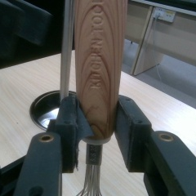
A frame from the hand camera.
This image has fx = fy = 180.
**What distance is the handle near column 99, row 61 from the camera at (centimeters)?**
The handle near column 99, row 61 is at a depth of 7.3 cm.

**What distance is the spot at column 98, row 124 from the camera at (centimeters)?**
The spot at column 98, row 124 is at a depth of 8.4 cm.

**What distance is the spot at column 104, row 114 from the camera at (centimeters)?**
The spot at column 104, row 114 is at a depth of 8.2 cm.

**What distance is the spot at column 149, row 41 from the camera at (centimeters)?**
The spot at column 149, row 41 is at a depth of 167.1 cm.

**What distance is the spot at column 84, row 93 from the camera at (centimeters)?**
The spot at column 84, row 93 is at a depth of 7.9 cm.

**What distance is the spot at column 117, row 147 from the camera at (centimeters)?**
The spot at column 117, row 147 is at a depth of 34.3 cm.

